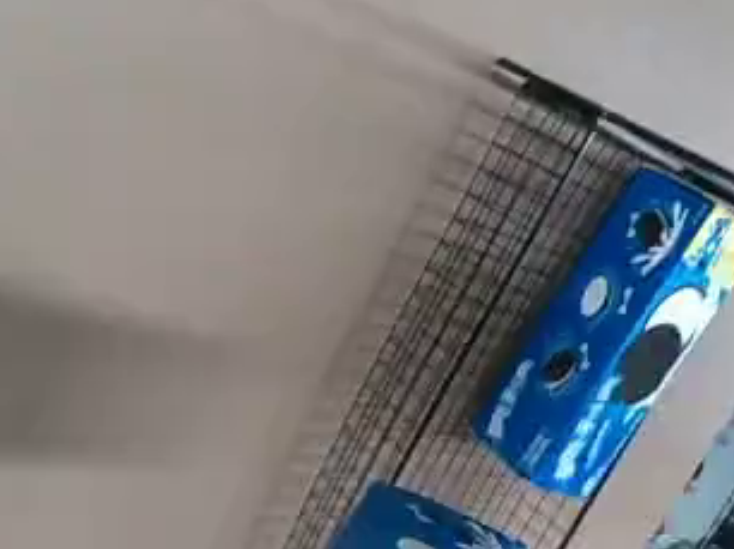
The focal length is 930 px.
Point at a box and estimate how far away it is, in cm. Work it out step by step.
Pixel: (665, 255)
Opposite edges: (520, 475), (705, 198)
Apparent span = √((705 − 520)² + (475 − 198)²) = 333 px
Real span ≈ 17.2 cm
Depth = focal length × real span / apparent span = 930 × 17.2 / 333 = 48.0 cm
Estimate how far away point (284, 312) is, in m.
0.405
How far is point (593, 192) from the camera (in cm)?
49.0
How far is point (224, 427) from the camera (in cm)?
41.9
